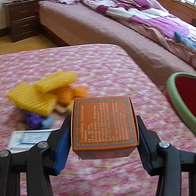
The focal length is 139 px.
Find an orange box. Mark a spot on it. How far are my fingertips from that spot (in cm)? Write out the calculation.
Where the fingertips would meet: pixel (104, 118), depth ≈ 13.1 cm
Orange box: pixel (104, 124), depth ≈ 9.3 cm
Ahead = object depth − fingertip depth = 9.3 − 13.1 = -3.8 cm
Right of the fingertips ≈ 0.0 cm
Down from the fingertips ≈ -0.6 cm
Total distance = √(ahead² + right² + down²) = √((-3.8)² + 0.0² + (-0.6)²) = 3.8 cm
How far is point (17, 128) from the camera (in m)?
0.197
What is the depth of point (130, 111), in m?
0.101
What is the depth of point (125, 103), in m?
0.106
